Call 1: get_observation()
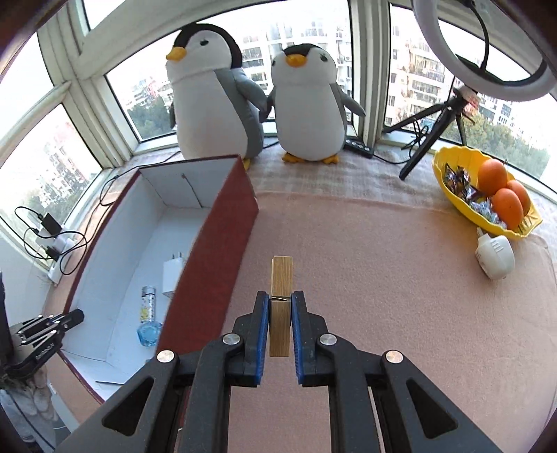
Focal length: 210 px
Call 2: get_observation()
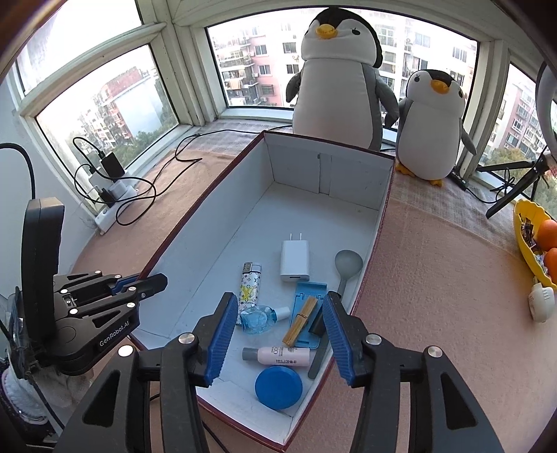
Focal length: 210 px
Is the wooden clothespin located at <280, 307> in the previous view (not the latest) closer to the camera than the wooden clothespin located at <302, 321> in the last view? Yes
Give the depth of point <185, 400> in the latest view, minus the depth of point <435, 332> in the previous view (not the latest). -14.3 cm
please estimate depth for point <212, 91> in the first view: 27.4 cm
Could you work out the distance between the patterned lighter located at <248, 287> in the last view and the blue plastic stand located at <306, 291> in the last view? 7.0 cm
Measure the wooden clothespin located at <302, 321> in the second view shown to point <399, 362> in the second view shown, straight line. 16.3 cm
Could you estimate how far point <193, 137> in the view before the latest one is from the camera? 34.1 cm
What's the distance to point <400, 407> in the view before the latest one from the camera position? 4.0 cm
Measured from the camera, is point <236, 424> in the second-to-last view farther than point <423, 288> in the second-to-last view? No
